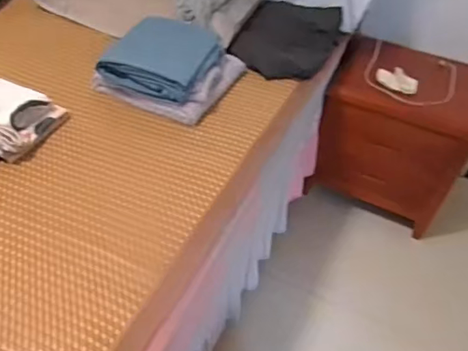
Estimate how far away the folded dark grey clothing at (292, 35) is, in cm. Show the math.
Edges: (232, 41), (339, 41)
True span ≈ 31.9 cm
Span in the image = 339 − 232 = 107 px
Focal length ≈ 500 px
Depth = focal length × true span ÷ span in the image = 500 × 31.9 ÷ 107 = 149.1 cm
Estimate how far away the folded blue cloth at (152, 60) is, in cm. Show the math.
Edges: (98, 60), (220, 60)
True span ≈ 31.9 cm
Span in the image = 220 − 98 = 122 px
Depth = focal length × true span ÷ span in the image = 500 × 31.9 ÷ 122 = 130.7 cm
